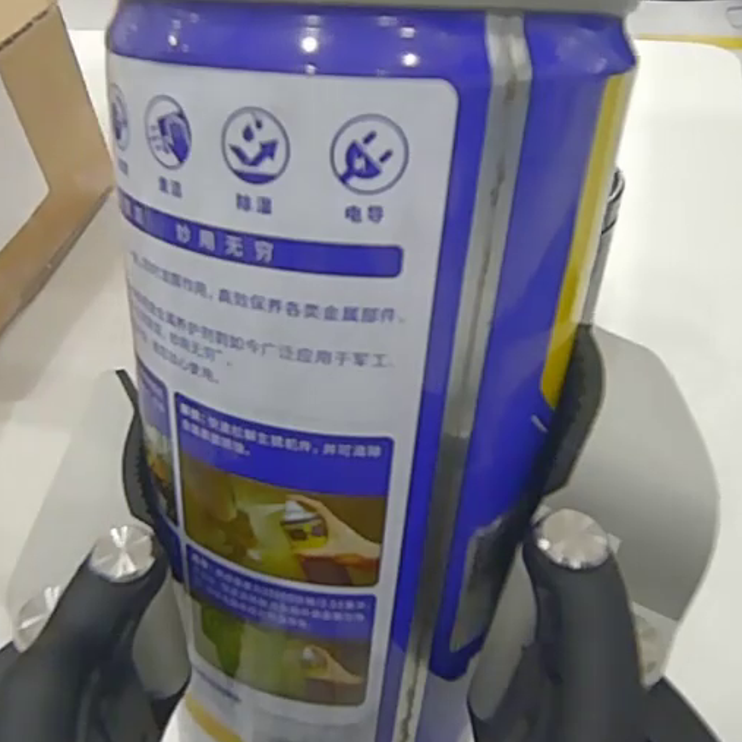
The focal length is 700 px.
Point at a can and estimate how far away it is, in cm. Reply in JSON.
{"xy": [373, 76], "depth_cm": 6.3}
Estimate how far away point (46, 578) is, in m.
0.091
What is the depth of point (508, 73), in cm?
6.4
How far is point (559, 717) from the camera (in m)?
0.067
